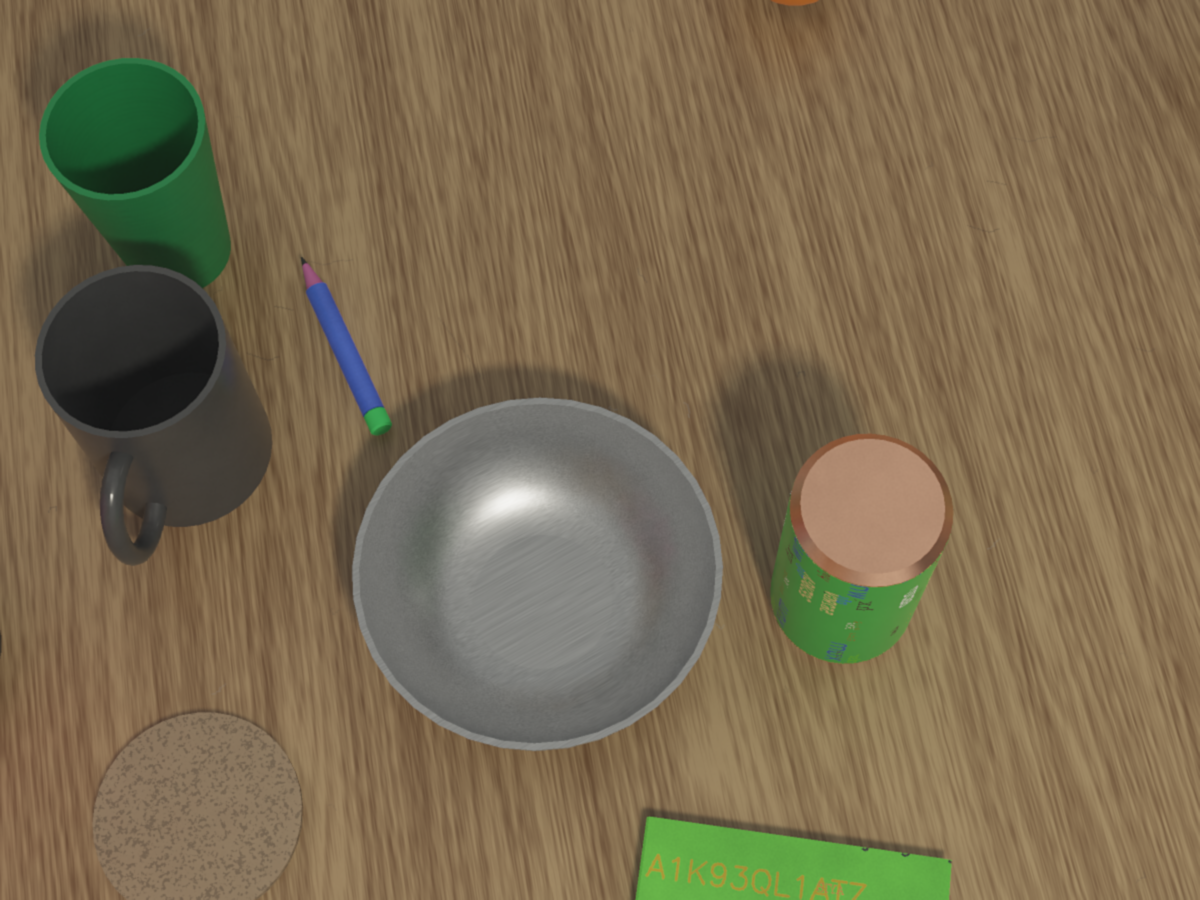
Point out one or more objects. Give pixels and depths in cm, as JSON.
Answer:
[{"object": "mug", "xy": [142, 378], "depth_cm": 89.0}, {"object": "bowl", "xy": [537, 574], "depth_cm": 85.8}]

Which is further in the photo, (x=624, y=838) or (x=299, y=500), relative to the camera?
(x=299, y=500)

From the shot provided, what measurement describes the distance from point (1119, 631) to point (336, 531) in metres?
0.367

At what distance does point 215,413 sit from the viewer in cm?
79.6

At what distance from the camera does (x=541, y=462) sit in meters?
0.862

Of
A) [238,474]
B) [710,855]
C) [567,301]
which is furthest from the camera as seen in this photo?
[567,301]

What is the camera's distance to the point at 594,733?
2.558ft

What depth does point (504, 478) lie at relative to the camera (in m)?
0.863

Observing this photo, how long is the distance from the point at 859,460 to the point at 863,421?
0.142m

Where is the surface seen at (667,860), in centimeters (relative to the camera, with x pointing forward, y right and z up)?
(80.1, 2.9, -17.8)

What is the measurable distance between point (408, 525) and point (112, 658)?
0.493 ft

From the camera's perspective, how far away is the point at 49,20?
38.76 inches

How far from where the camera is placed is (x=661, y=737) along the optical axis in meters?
0.832

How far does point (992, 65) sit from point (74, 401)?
1.624ft

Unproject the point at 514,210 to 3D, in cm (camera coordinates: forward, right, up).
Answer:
(93.6, -4.3, 12.2)

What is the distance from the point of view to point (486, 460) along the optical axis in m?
0.857

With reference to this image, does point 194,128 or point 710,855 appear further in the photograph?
point 194,128

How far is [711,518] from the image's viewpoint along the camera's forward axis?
32.10 inches
